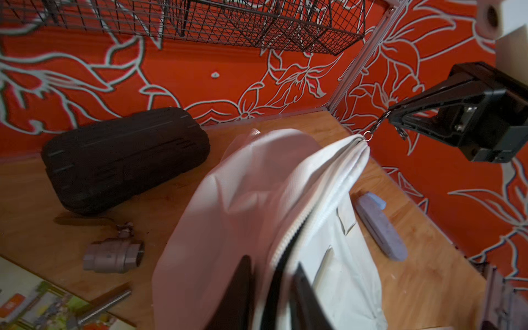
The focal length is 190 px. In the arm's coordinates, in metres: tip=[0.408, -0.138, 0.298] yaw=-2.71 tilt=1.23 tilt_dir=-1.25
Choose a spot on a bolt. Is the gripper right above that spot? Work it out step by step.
Bolt: at (105, 305)
Going straight down, the gripper lands at: (266, 265)
Offset right in the image ~ -0.147 m
Offset up in the image ~ 0.008 m, after correcting for the viewing angle (in raw pixels, the point is below the landing spot)
Image right, in the arm's axes = (cos(yaw), sin(yaw)) = (cos(-2.71), sin(-2.71)) = (-0.908, -0.418)
Image up, in the arm's axes = (-sin(yaw), cos(yaw)) = (0.418, -0.908)
Move = offset right * image right + offset up * image up = -0.147 * (-0.908, -0.418) + 0.008 * (0.418, -0.908) = (0.137, 0.054) m
Goal = tip + move = (0.408, -0.138) + (0.137, 0.054) = (0.545, -0.084) m
Distance to move = sqrt(0.137**2 + 0.054**2) = 0.147 m
Lined up (within 0.02 m)? 0.147 >= 0.02, so no
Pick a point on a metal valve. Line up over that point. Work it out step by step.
Metal valve: at (114, 255)
Going straight down, the gripper lands at: (266, 265)
Offset right in the image ~ -0.153 m
Offset up in the image ~ 0.060 m
Image right, in the arm's axes = (cos(yaw), sin(yaw)) = (cos(-2.71), sin(-2.71)) = (-0.908, -0.418)
Image up, in the arm's axes = (-sin(yaw), cos(yaw)) = (0.418, -0.908)
Move = offset right * image right + offset up * image up = -0.153 * (-0.908, -0.418) + 0.060 * (0.418, -0.908) = (0.164, 0.009) m
Goal = tip + move = (0.408, -0.138) + (0.164, 0.009) = (0.572, -0.129) m
Distance to move = sqrt(0.164**2 + 0.009**2) = 0.164 m
Lined up before the move (within 0.02 m)? 0.164 >= 0.02, so no
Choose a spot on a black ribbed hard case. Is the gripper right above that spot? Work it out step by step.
Black ribbed hard case: at (125, 160)
Going straight down, the gripper lands at: (266, 265)
Offset right in the image ~ -0.193 m
Offset up in the image ~ 0.190 m
Image right, in the arm's axes = (cos(yaw), sin(yaw)) = (cos(-2.71), sin(-2.71)) = (-0.908, -0.418)
Image up, in the arm's axes = (-sin(yaw), cos(yaw)) = (0.418, -0.908)
Move = offset right * image right + offset up * image up = -0.193 * (-0.908, -0.418) + 0.190 * (0.418, -0.908) = (0.255, -0.092) m
Goal = tip + move = (0.408, -0.138) + (0.255, -0.092) = (0.663, -0.230) m
Distance to move = sqrt(0.255**2 + (-0.092)**2) = 0.271 m
Lined up (within 0.02 m)? 0.271 >= 0.02, so no
